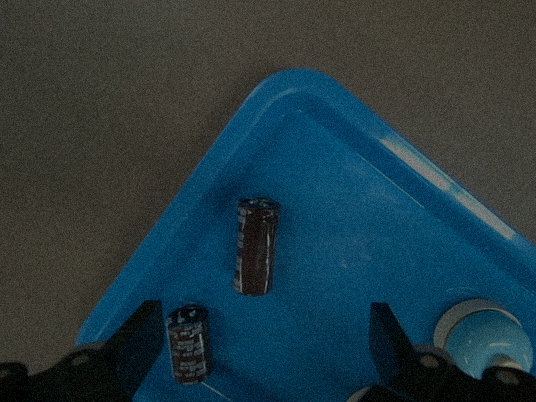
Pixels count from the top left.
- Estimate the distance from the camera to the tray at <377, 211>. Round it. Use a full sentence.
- The tray at <377, 211> has a depth from the camera of 0.25 metres.
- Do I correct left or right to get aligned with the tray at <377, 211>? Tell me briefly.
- The tray at <377, 211> lies to the gripper's right.
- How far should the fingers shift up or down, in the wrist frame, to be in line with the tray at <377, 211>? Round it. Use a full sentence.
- In tool coordinates, the vertical delta from the gripper's pointing axis to the tray at <377, 211> is 0.04 metres up.
